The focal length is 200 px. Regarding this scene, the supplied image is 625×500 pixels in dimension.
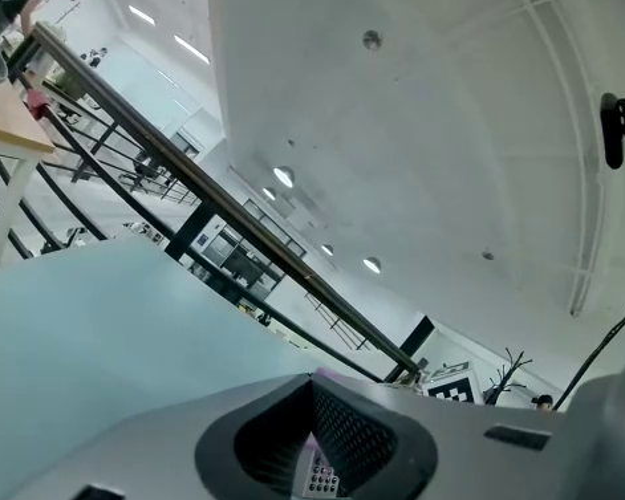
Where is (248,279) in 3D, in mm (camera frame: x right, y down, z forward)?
(-2563, 1152, 7797)

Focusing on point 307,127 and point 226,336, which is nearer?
point 226,336

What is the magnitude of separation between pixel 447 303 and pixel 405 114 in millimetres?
4231

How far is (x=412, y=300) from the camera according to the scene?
512.0 centimetres

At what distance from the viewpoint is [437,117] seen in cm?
218.0

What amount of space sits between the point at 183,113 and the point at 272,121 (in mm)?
2228

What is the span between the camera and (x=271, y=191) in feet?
21.815

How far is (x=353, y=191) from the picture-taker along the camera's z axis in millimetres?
4520

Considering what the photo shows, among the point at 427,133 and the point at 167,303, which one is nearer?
the point at 167,303

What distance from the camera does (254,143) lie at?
4.849 meters

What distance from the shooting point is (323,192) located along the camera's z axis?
5287 mm

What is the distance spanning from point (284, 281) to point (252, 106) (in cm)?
630.6

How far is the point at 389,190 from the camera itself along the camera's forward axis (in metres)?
3.826

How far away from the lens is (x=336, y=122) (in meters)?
3.215

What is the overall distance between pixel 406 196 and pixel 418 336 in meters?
3.537

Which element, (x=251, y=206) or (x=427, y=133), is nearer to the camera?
(x=427, y=133)

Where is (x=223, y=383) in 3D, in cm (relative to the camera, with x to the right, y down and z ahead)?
(-15.6, 23.0, 28.7)

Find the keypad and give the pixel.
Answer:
(320, 474)
